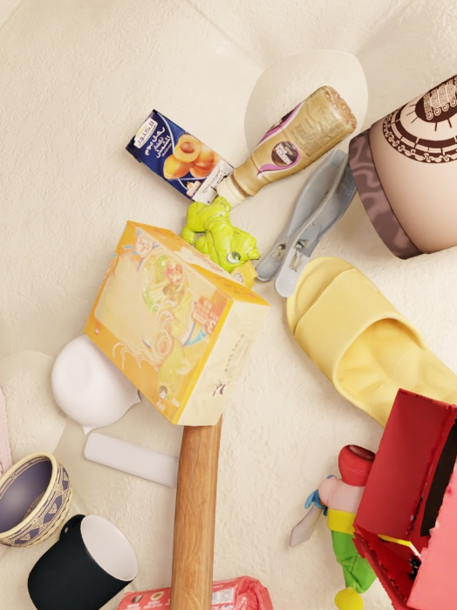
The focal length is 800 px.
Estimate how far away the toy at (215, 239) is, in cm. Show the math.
Edge pixels: (192, 202), (239, 266)
True span across the line of sight ≈ 8.9 cm
Span in pixels = √((239 − 192)² + (266 − 202)²) = 79 px
Distance from the camera = focal length × true span ÷ span in pixels = 800 × 8.9 ÷ 79 = 90.1 cm
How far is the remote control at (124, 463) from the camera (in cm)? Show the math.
Edge pixels: (84, 445), (177, 475)
True span across the line of sight ≈ 11.1 cm
Span in pixels = √((177 − 84)² + (475 − 445)²) = 98 px
Distance from the camera = focal length × true span ÷ span in pixels = 800 × 11.1 ÷ 98 = 90.6 cm
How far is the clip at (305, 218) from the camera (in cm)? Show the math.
Edge pixels: (345, 152), (262, 281)
True span across the line of sight ≈ 15.7 cm
Span in pixels = √((345 − 262)² + (281 − 152)²) = 153 px
Distance from the camera = focal length × true span ÷ span in pixels = 800 × 15.7 ÷ 153 = 82.1 cm
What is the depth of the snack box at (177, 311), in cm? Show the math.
Edge pixels: (206, 255), (142, 395)
True span across the line of sight ≈ 16.5 cm
Span in pixels = √((206 − 142)² + (395 − 255)²) = 154 px
Distance from the camera = focal length × true span ÷ span in pixels = 800 × 16.5 ÷ 154 = 85.7 cm
